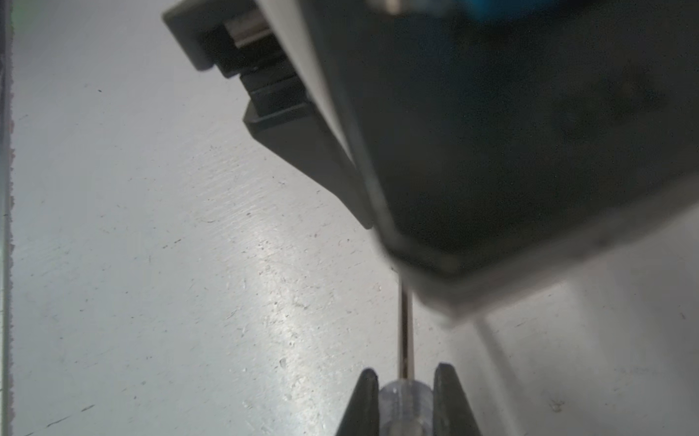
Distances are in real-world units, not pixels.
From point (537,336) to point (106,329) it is 8 inches.
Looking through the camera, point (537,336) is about 5 inches away.
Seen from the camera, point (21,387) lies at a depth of 8 inches.
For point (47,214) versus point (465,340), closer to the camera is point (465,340).
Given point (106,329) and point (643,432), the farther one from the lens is point (106,329).
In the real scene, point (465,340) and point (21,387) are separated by 9 inches, point to point.
